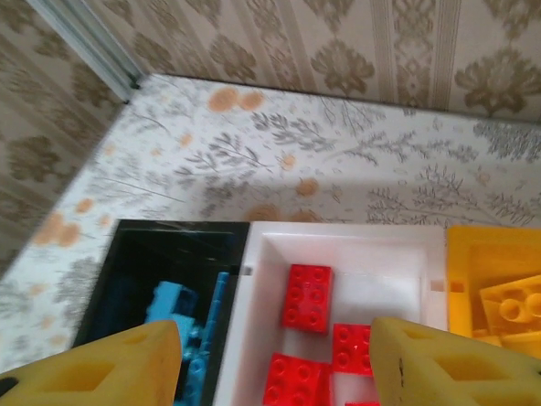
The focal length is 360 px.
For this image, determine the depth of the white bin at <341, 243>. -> 0.229 m
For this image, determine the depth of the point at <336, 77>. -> 0.376 m
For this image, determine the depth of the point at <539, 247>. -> 0.184 m
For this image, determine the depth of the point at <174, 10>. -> 0.397 m
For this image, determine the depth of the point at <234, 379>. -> 0.204 m
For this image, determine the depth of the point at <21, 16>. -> 0.433 m
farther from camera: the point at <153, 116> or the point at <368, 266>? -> The point at <153, 116>
